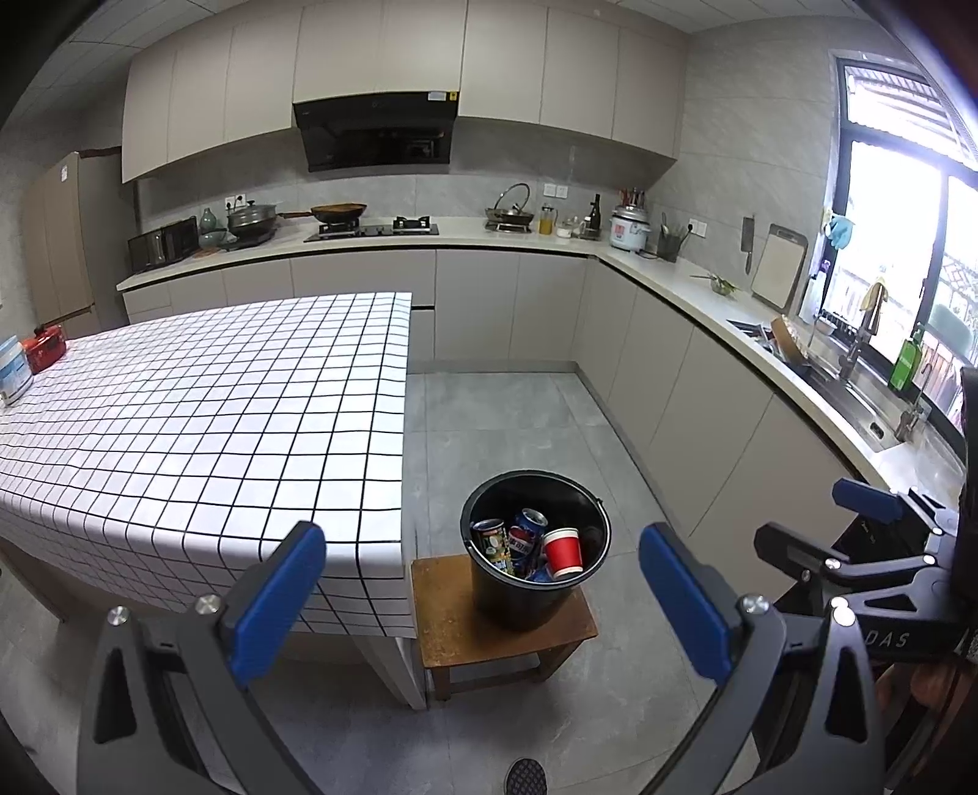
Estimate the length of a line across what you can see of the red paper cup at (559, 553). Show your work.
Physical size ≈ 6.7 cm
Opposite edges: (543, 558), (581, 548)
Size in the image = √((581 - 543)² + (558 - 548)²) = 39 px
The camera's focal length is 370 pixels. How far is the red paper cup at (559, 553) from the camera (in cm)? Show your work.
Depth = focal length · physical size / size in the image = 370 · 6.7 / 39 = 63.6 cm
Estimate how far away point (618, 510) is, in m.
1.430
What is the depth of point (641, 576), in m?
1.182
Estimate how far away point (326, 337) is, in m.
0.601
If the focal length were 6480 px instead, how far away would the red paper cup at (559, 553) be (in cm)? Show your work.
Depth = focal length · physical size / size in the image = 6480 · 6.7 / 39 = 1113.2 cm
